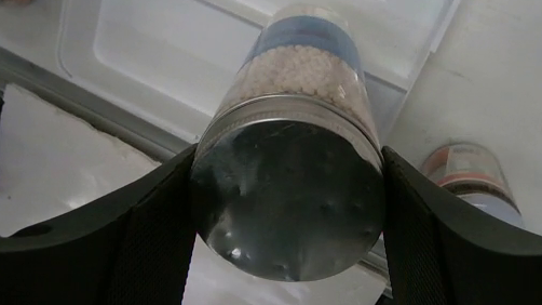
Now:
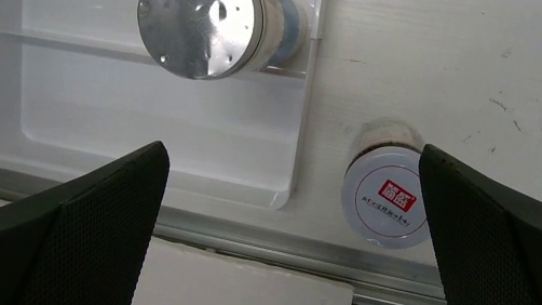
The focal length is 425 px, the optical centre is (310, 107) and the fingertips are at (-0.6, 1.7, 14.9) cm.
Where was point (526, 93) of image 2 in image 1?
out of view
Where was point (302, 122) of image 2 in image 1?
[390, 125]
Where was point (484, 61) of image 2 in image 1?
out of view
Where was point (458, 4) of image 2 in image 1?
out of view
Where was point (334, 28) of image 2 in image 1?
[449, 37]
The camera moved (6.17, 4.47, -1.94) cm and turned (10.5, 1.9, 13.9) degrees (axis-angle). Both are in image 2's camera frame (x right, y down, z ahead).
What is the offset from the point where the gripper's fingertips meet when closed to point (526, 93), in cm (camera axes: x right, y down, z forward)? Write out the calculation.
In image 1: out of view, so can't triangulate
Depth by eye ≈ 31.9 cm
Right of the camera ≈ 16.4 cm
Down from the camera ≈ -1.0 cm
Offset = (right, down, depth) − fingertips = (16.4, -1.0, 31.9) − (-0.6, 1.7, 14.9) = (17.0, -2.7, 17.0) cm
Is that point where the fingertips would close? no
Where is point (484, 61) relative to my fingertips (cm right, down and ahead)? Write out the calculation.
In image 1: out of view, so can't triangulate
Depth by eye ≈ 32.1 cm
Right of the camera = (x − centre x) × depth ÷ focal length = (484 − 310) × 32.1 ÷ 425 = 13.1 cm
Down from the camera = (y − centre y) × depth ÷ focal length = (61 − 107) × 32.1 ÷ 425 = -3.5 cm
Offset = (right, down, depth) − fingertips = (13.1, -3.5, 32.1) − (-0.6, 1.7, 14.9) = (13.7, -5.2, 17.2) cm
Is that point where the fingertips would close? no
